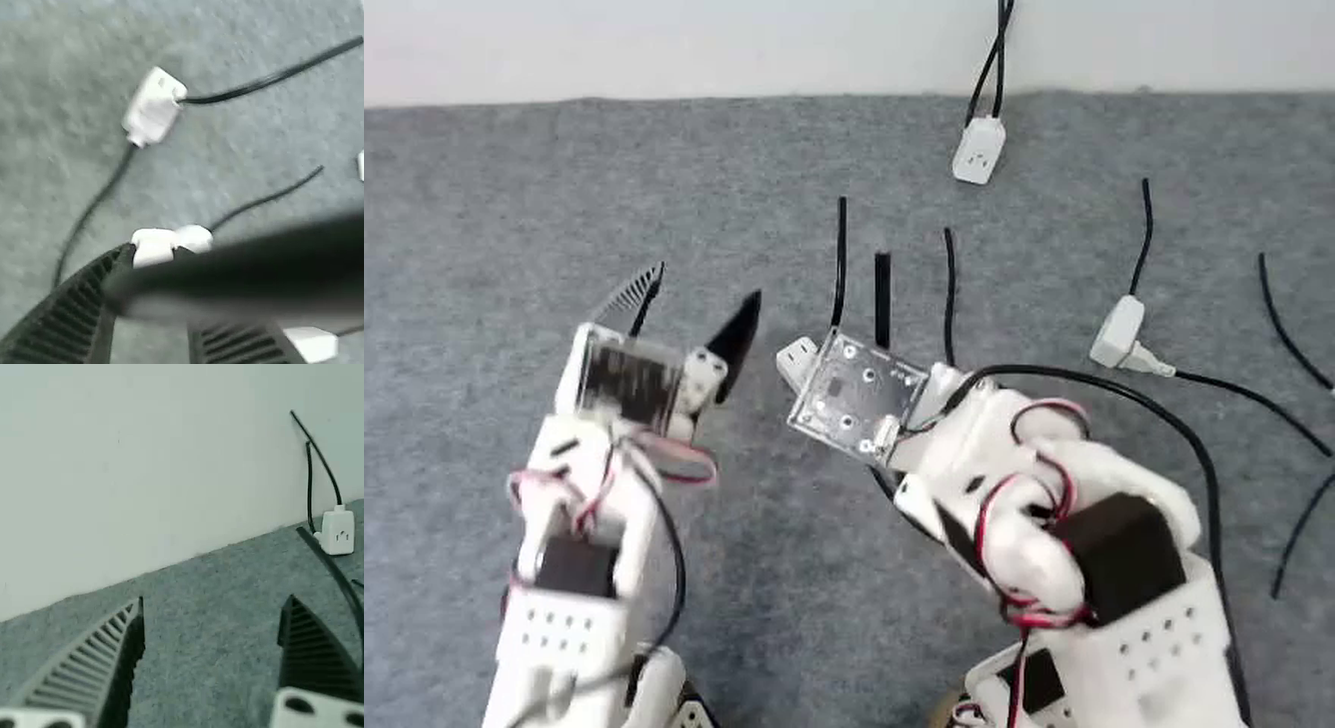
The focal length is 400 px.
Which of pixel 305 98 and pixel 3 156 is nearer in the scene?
pixel 3 156

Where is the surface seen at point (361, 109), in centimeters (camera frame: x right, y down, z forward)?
(18.8, -7.6, 42.9)

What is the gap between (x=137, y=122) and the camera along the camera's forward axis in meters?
0.287

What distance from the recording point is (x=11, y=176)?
25.9 centimetres

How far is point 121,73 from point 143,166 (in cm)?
7.1

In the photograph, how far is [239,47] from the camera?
36.2cm

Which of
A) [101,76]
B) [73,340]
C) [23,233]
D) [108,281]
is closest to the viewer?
[73,340]

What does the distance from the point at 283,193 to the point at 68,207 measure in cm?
19.1

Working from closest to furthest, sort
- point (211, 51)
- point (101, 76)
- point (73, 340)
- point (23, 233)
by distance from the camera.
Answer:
point (73, 340) → point (23, 233) → point (101, 76) → point (211, 51)

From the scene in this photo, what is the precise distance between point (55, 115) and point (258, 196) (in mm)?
179

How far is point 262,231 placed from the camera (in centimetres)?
34.7

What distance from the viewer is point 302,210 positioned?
0.372 meters

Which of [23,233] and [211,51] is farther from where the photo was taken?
[211,51]

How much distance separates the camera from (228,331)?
0.094 m

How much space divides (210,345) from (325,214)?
12.63 inches

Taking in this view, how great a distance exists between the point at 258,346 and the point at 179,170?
0.234 m

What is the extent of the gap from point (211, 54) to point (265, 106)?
0.221ft

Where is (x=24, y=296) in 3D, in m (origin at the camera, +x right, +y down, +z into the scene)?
(-0.099, 0.072, 0.254)

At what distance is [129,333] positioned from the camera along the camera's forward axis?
0.281m

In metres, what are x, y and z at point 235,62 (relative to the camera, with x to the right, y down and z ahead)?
(0.047, -0.105, 0.358)

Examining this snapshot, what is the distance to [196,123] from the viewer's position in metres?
0.330

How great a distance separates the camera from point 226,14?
36.1 cm

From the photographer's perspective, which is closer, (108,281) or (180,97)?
(108,281)
